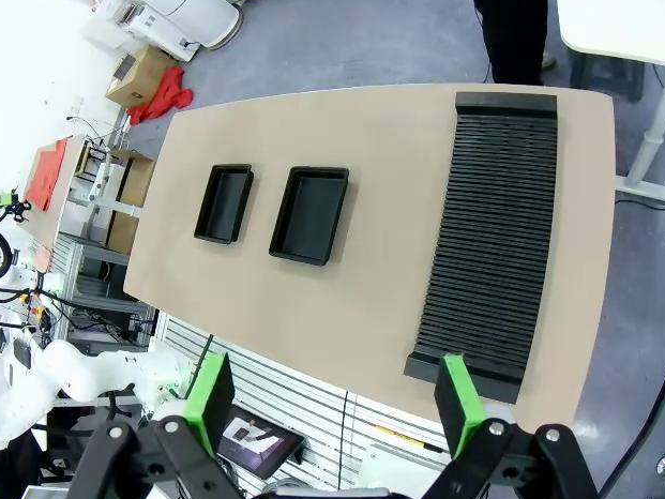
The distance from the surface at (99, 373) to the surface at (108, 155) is 2.02 m.
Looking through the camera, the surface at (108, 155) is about 2.30 m away.
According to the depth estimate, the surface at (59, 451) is 2.46 m from the camera.
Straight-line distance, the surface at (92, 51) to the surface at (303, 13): 2.12 m.
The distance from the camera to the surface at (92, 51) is 2.74 m.
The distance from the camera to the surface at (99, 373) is 0.81 m.
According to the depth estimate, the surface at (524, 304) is 0.51 m from the camera.
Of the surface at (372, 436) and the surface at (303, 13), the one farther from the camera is the surface at (303, 13).
